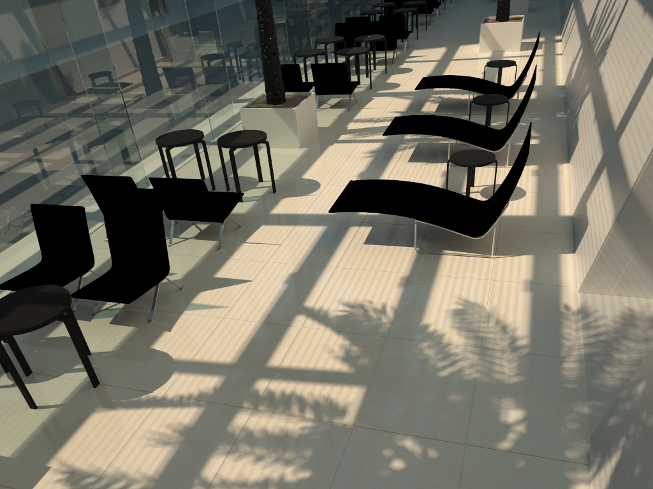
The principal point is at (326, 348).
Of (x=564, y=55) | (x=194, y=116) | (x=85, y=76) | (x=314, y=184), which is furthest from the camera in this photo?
(x=564, y=55)

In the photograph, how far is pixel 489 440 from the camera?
155 inches

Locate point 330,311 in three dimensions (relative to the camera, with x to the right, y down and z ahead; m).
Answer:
(0.04, -0.35, 5.41)

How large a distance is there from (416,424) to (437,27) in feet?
57.7

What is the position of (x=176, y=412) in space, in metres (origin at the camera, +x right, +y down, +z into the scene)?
(-1.20, 0.52, 4.46)

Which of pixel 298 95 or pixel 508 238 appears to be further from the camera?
pixel 298 95

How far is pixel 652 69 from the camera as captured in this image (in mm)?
5085

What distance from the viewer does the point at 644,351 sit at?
456 centimetres

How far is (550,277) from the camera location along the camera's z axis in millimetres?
5551

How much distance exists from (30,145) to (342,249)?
3.70m

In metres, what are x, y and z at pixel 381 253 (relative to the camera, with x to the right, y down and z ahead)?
(0.62, -1.07, 6.25)

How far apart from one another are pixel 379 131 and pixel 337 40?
467 centimetres

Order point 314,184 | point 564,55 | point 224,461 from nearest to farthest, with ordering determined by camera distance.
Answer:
point 224,461 → point 314,184 → point 564,55

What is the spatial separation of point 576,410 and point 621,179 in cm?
230

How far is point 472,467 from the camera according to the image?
12.4ft

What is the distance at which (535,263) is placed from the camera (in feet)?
19.0

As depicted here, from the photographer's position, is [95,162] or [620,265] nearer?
[620,265]

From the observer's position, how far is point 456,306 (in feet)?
17.4

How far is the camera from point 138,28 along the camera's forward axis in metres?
7.74

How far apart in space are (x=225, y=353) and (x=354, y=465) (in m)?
1.77

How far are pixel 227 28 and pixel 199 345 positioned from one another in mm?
7533

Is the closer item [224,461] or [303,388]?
[224,461]

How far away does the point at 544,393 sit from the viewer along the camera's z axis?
4273mm
